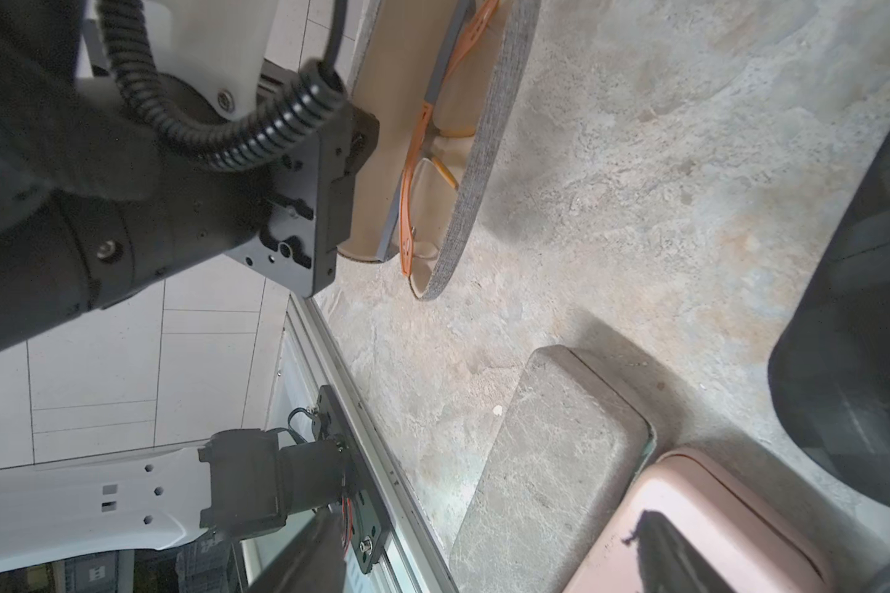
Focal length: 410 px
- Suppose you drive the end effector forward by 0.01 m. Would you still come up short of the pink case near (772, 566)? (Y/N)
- Y
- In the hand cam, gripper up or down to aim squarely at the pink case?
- Down
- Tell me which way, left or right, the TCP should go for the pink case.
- Right
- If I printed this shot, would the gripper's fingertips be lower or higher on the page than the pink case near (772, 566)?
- Higher
